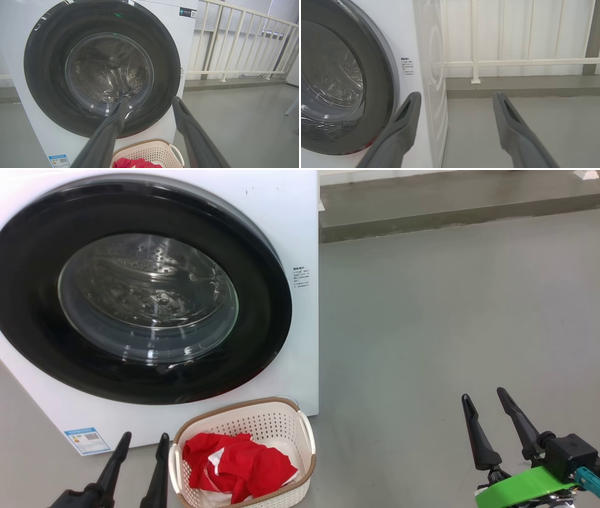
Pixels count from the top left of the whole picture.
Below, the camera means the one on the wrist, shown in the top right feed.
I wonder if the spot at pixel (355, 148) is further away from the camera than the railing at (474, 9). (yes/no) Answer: No.
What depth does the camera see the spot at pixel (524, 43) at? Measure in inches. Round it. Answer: 48 inches.
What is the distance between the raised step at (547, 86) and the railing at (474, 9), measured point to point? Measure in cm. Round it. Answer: 69 centimeters.
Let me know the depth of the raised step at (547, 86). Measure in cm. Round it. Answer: 119 centimeters.
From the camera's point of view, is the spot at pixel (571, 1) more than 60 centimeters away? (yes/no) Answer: Yes.
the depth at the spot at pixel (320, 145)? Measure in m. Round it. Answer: 0.52 meters.
